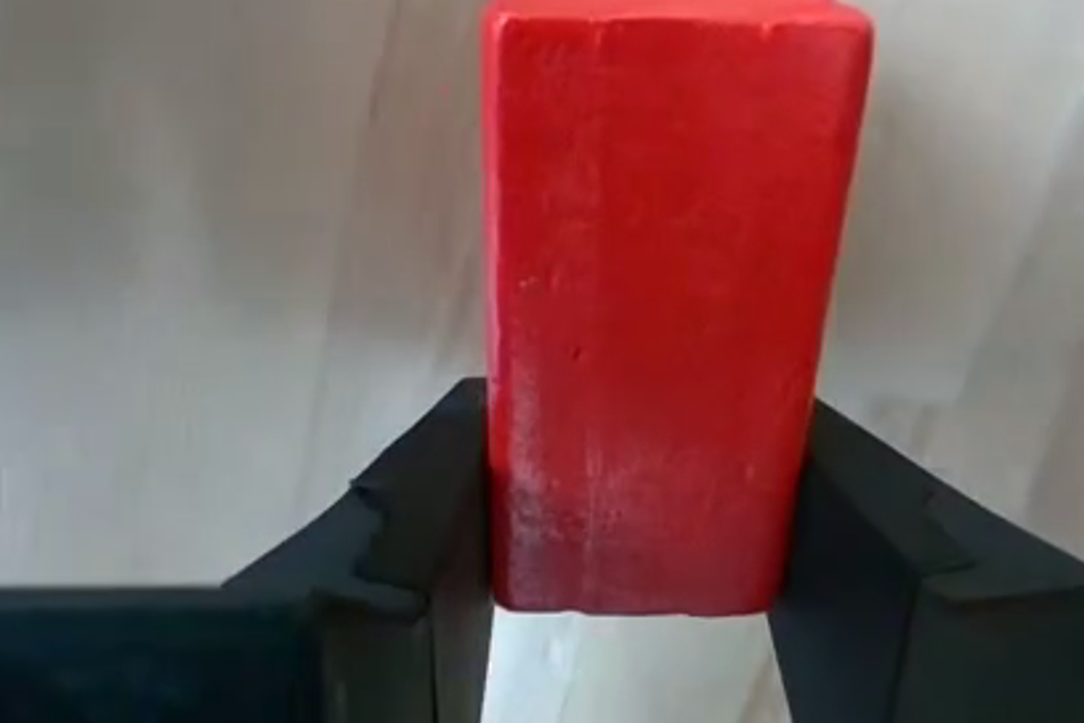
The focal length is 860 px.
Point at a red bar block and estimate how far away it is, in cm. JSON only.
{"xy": [678, 78], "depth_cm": 6.5}
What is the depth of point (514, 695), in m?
0.134
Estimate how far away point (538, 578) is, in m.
0.083
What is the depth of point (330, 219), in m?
0.109
